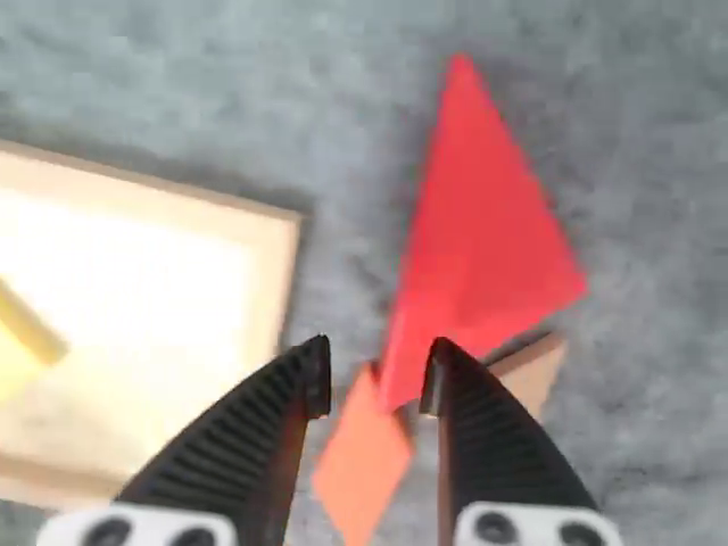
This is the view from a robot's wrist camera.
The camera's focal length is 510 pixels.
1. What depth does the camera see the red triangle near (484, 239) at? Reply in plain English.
Roughly 0.130 m from the viewpoint.
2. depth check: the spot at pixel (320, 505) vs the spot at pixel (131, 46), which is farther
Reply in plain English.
The spot at pixel (320, 505) is deeper.
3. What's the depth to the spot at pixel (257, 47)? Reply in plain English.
The spot at pixel (257, 47) sits about 0.118 m away.
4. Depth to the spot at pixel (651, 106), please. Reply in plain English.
Close to 0.122 m.
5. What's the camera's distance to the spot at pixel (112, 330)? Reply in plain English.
About 0.151 m.
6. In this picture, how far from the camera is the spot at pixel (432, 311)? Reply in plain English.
Roughly 0.139 m from the viewpoint.
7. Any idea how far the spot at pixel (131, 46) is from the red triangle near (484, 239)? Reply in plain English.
Around 0.095 m, point to point.
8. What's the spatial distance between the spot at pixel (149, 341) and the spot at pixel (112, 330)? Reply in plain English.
About 0.011 m, straight-line.
